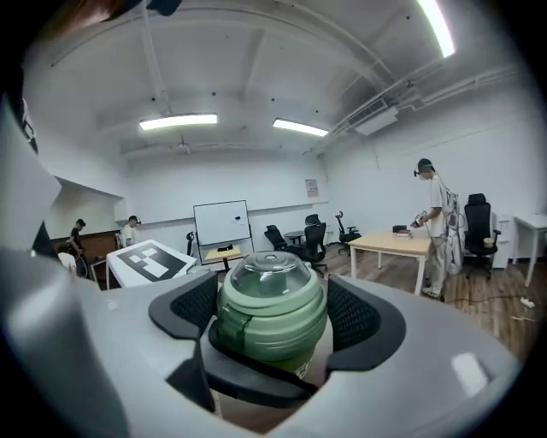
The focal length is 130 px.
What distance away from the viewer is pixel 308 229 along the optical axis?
219.2cm

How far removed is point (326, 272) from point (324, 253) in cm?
46.1

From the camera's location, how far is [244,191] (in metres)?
3.215

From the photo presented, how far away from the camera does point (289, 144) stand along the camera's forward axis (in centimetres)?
349.2

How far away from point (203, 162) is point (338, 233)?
450.6cm

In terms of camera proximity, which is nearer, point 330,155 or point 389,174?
point 389,174

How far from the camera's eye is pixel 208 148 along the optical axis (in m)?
2.833

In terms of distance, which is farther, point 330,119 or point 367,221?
point 367,221

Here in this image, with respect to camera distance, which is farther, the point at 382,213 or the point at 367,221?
the point at 367,221

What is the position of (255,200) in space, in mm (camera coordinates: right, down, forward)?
(-435, -348, 3309)

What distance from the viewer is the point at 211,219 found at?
9.033ft

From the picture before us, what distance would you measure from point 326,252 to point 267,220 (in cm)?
198.3

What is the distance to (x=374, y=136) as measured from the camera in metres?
2.365

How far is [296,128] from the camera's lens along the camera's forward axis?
2152 millimetres

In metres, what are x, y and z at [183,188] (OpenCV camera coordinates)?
(-2.123, -0.602, 2.673)

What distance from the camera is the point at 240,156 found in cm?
319.9

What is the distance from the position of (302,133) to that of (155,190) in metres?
4.016

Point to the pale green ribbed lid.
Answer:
(271, 321)
